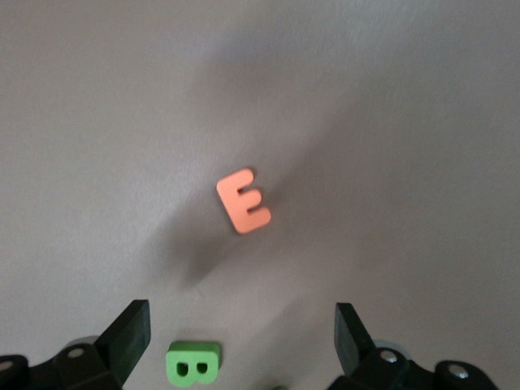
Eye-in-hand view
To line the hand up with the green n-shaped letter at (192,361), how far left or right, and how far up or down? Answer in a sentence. The gripper is lined up with the green n-shaped letter at (192,361) once it moves 3.2 centimeters to the left and 3.6 centimeters down.
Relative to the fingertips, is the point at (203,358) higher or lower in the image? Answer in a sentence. The point at (203,358) is lower in the image.
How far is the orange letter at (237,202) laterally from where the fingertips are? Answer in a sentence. The off-center distance of the orange letter at (237,202) from the gripper centerline is 0.3 centimeters to the left.
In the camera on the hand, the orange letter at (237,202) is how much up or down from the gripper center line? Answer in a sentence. Viewed through the wrist-mounted camera, the orange letter at (237,202) is displaced vertically from the gripper's boresight by 5.9 centimeters up.
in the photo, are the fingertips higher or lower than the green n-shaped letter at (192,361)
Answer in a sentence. In the photo, the fingertips appear higher than the green n-shaped letter at (192,361).
